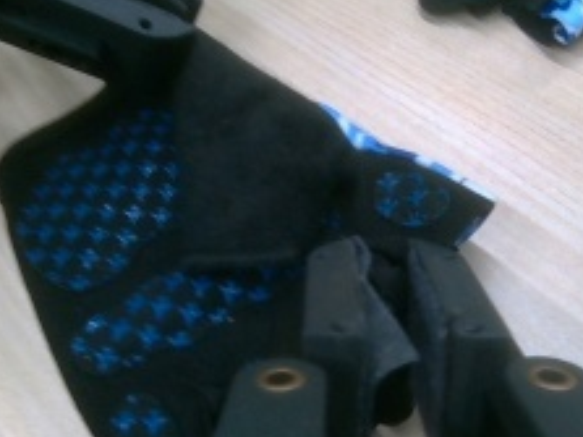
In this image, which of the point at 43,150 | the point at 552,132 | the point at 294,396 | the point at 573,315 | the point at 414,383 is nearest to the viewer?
the point at 294,396

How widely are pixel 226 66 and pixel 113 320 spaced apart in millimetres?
61

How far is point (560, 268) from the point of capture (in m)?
0.114

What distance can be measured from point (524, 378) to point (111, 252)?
89 millimetres

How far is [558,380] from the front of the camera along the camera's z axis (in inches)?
2.52

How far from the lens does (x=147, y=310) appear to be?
0.110m

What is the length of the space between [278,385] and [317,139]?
0.058m

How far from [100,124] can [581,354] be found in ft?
0.415

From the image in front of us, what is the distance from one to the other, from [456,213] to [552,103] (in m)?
0.059

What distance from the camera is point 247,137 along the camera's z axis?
0.118 meters

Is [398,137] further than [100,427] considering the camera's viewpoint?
Yes

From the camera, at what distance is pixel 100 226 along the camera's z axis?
0.130 meters

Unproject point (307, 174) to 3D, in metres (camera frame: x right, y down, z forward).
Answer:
(0.003, -0.008, 0.107)

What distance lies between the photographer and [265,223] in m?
0.104

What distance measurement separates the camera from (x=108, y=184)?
13.8cm

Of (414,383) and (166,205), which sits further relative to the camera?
(166,205)

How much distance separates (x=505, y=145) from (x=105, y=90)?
10.6 cm

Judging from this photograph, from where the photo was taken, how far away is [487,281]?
117mm

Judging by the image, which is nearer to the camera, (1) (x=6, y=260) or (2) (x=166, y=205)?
(2) (x=166, y=205)

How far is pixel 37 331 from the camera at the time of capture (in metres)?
0.141

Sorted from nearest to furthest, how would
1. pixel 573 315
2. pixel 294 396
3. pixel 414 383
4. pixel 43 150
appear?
pixel 294 396
pixel 414 383
pixel 573 315
pixel 43 150

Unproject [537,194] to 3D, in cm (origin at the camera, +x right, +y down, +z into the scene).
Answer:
(5.5, -0.5, 12.4)

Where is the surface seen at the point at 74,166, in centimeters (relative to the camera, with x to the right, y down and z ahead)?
(-5.4, -1.3, 14.5)
